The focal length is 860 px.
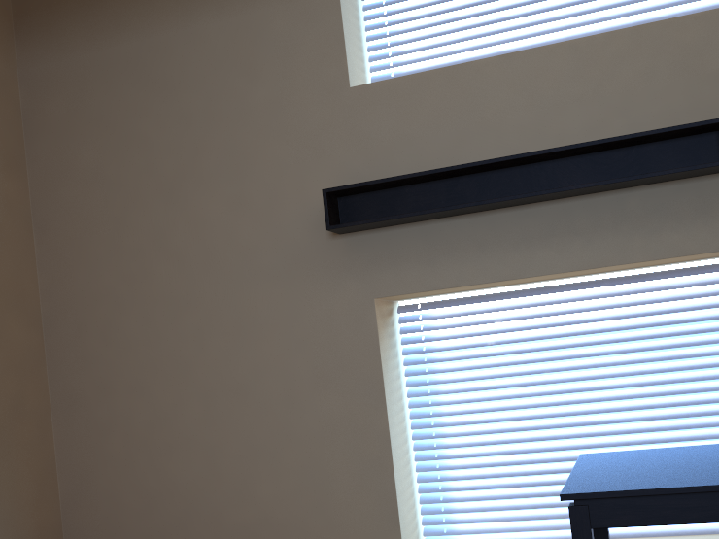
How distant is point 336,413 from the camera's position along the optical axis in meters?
4.58

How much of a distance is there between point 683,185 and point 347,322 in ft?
5.94

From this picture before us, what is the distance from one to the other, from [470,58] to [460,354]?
164 centimetres

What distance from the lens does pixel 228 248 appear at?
485 cm

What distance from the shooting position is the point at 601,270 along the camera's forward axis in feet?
14.4

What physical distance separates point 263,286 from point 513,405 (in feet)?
4.97

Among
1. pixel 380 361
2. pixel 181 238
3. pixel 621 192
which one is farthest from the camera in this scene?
pixel 181 238

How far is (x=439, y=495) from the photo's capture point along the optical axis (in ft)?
15.6

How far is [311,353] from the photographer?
4650 millimetres

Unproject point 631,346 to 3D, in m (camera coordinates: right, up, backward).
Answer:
(1.42, -0.40, -4.48)

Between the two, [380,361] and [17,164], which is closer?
[380,361]

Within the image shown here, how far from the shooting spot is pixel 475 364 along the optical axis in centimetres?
472

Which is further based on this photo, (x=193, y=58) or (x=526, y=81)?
(x=193, y=58)

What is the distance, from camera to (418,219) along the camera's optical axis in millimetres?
4448

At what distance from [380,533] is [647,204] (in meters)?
2.15

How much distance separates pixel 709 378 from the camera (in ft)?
14.2

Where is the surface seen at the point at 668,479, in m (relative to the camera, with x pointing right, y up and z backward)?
(0.95, -0.65, -2.60)

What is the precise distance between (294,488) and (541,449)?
4.44 feet

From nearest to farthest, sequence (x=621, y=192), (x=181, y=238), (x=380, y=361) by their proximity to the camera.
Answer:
(x=621, y=192) < (x=380, y=361) < (x=181, y=238)

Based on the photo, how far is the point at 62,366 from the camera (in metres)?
5.14

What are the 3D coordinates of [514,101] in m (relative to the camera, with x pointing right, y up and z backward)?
(0.78, 0.84, -4.40)

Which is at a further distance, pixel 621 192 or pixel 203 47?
pixel 203 47

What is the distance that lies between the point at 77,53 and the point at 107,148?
2.00 ft
